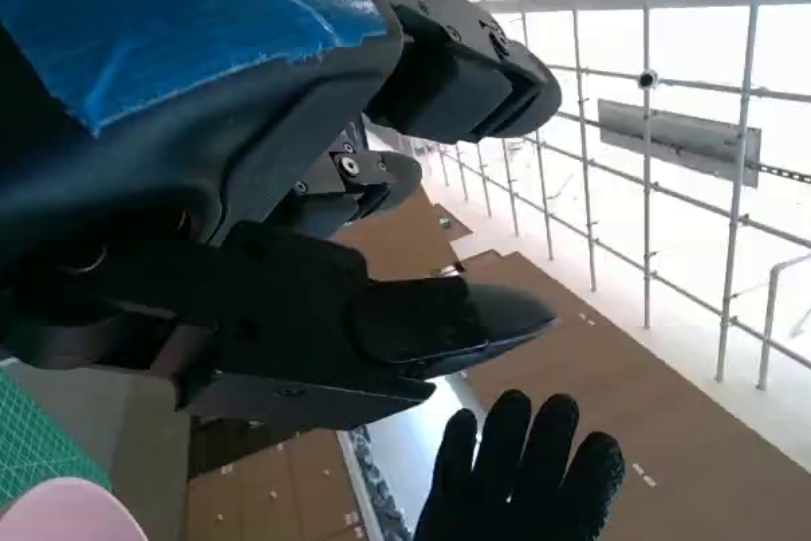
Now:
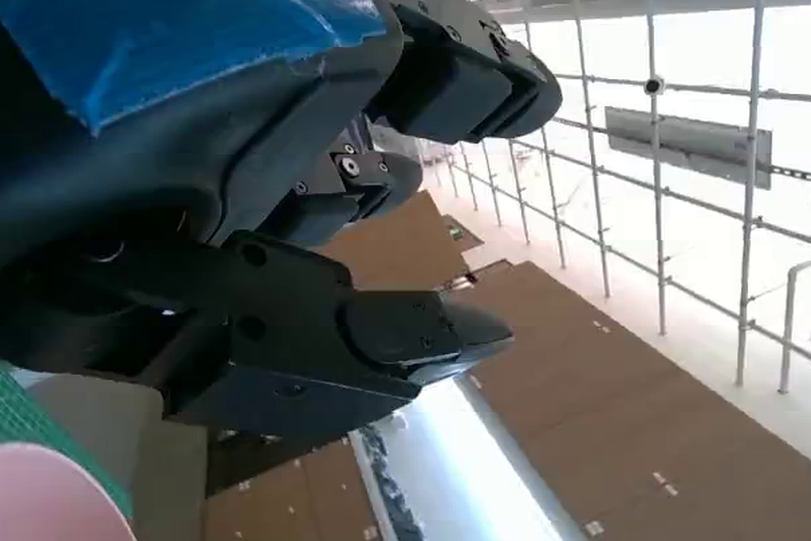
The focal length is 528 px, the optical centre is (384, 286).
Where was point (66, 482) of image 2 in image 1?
moved
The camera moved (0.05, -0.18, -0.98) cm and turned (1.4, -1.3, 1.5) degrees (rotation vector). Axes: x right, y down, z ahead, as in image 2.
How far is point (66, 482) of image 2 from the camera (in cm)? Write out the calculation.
Same point in image 1: it moved, so can't triangulate
Estimated depth ≈ 29.4 cm
